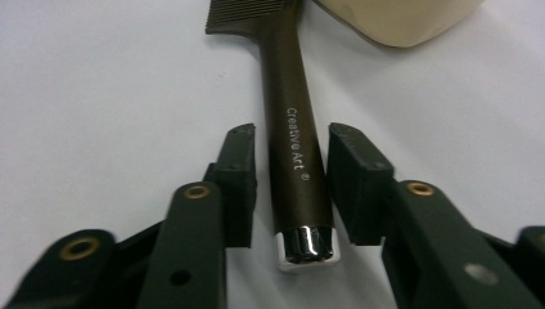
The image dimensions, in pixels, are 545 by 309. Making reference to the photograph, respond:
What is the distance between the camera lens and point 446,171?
0.11m

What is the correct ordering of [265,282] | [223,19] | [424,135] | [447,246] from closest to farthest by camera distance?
[447,246] → [265,282] → [424,135] → [223,19]

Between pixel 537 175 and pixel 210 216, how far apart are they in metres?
0.12

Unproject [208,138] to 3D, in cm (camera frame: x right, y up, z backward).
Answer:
(-2.6, 0.7, -11.4)

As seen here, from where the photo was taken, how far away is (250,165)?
0.256ft

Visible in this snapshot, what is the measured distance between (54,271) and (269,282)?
5.7cm

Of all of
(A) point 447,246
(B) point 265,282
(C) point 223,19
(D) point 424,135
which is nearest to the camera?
(A) point 447,246

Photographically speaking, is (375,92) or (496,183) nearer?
(496,183)

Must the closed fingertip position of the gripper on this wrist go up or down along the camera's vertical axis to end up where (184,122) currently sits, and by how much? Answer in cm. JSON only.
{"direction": "up", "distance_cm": 2.2}

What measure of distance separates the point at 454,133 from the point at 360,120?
0.04m

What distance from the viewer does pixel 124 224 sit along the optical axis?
0.10 metres

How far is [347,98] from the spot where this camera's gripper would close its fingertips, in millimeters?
43

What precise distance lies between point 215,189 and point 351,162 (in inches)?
1.46

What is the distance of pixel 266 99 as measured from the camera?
0.11 metres

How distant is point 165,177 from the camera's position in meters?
0.11

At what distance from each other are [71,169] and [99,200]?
0.77 inches

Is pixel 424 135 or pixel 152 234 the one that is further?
pixel 424 135

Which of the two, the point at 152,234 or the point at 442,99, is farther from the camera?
the point at 442,99

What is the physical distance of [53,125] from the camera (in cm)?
11.9

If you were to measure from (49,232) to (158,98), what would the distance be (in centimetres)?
6.5

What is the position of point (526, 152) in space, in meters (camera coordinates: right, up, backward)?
(0.102, 0.001, -0.111)

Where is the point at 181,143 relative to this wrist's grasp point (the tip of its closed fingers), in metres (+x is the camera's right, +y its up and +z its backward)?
(-0.045, 0.013, -0.001)

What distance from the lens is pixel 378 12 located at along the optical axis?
12.1 centimetres

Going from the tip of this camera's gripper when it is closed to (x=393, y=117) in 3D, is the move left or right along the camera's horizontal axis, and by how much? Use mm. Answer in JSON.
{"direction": "right", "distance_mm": 43}

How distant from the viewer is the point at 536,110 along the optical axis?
0.12 metres

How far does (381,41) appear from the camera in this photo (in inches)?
5.14

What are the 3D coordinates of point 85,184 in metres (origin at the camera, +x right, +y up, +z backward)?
(-0.071, -0.011, -0.105)
